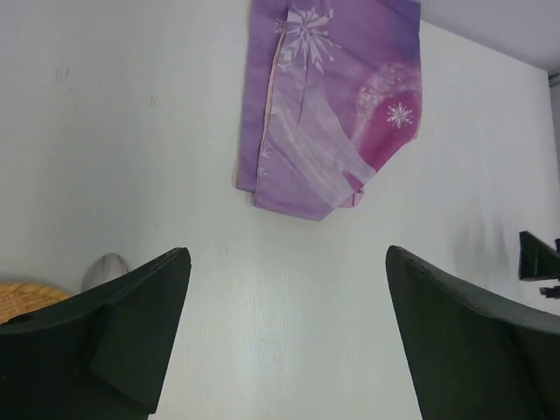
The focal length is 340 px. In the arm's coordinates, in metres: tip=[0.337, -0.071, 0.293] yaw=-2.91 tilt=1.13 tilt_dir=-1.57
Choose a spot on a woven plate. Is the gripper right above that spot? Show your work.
Woven plate: pixel (26, 302)
Spot straight below the gripper: (184, 269)
Error right in the image ≈ -0.143 m
Error up in the image ≈ -0.033 m
Image right, in the arm's axes = (cos(yaw), sin(yaw)) = (cos(-2.91), sin(-2.91)) = (-0.973, -0.230)
Image up, in the arm's axes = (-sin(yaw), cos(yaw)) = (0.230, -0.973)
Move = error right × image right + error up × image up = -0.143 × (-0.973, -0.230) + (-0.033) × (0.230, -0.973) = (0.132, 0.065) m
Goal = tip + move = (0.337, -0.071) + (0.132, 0.065) = (0.469, -0.006) m
Length of the move = √(0.132² + 0.065²) = 0.147 m
Lined up (within 0.02 m)? 0.147 ≥ 0.02, so no
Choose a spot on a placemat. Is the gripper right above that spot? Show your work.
Placemat: pixel (332, 105)
Spot straight below the gripper: (184, 269)
Error right in the image ≈ 0.197 m
Error up in the image ≈ 0.244 m
Image right, in the arm's axes = (cos(yaw), sin(yaw)) = (cos(-2.91), sin(-2.91)) = (-0.973, -0.230)
Image up, in the arm's axes = (-sin(yaw), cos(yaw)) = (0.230, -0.973)
Move = error right × image right + error up × image up = 0.197 × (-0.973, -0.230) + 0.244 × (0.230, -0.973) = (-0.136, -0.283) m
Goal = tip + move = (0.337, -0.071) + (-0.136, -0.283) = (0.201, -0.354) m
Length of the move = √((-0.136)² + (-0.283)²) = 0.314 m
Lined up (within 0.02 m)? 0.314 ≥ 0.02, so no
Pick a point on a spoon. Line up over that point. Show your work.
Spoon: pixel (106, 269)
Spot straight below the gripper: (184, 269)
Error right in the image ≈ -0.080 m
Error up in the image ≈ -0.001 m
Image right, in the arm's axes = (cos(yaw), sin(yaw)) = (cos(-2.91), sin(-2.91)) = (-0.973, -0.230)
Image up, in the arm's axes = (-sin(yaw), cos(yaw)) = (0.230, -0.973)
Move = error right × image right + error up × image up = -0.080 × (-0.973, -0.230) + (-0.001) × (0.230, -0.973) = (0.078, 0.019) m
Goal = tip + move = (0.337, -0.071) + (0.078, 0.019) = (0.415, -0.052) m
Length of the move = √(0.078² + 0.019²) = 0.080 m
Lined up before moving (within 0.02 m)? 0.080 ≥ 0.02, so no
